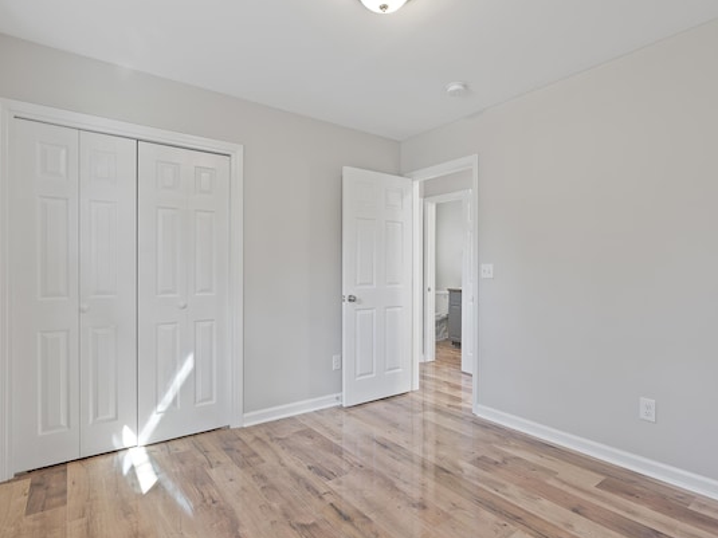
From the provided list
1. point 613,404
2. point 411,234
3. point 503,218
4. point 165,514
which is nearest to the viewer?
point 165,514

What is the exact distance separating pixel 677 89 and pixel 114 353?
3.63 m

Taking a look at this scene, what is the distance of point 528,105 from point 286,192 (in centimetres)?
193

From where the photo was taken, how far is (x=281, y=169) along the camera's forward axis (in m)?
3.37

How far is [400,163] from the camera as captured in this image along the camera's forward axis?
13.6 feet

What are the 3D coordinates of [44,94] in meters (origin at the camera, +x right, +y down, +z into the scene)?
(-1.80, -1.00, 2.49)

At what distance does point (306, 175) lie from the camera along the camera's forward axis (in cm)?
350

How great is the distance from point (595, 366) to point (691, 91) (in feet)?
5.38

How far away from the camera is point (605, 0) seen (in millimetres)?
1953

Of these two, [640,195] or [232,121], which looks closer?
[640,195]

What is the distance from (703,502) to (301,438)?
7.57ft

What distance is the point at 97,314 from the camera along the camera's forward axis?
264 centimetres

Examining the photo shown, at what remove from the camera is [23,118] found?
8.00 ft

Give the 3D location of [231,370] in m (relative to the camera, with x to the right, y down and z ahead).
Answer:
(-0.93, 0.75, 3.12)

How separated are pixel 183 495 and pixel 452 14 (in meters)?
2.82

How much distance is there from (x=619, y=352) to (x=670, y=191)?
97 cm

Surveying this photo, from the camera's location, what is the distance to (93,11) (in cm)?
217

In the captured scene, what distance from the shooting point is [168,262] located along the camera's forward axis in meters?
2.88

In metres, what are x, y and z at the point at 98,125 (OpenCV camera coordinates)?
(-1.58, -0.87, 2.62)

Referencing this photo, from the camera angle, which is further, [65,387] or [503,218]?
[503,218]

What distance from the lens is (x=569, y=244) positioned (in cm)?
273

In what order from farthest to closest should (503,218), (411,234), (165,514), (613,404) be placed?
1. (411,234)
2. (503,218)
3. (613,404)
4. (165,514)

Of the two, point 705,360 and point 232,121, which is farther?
point 232,121
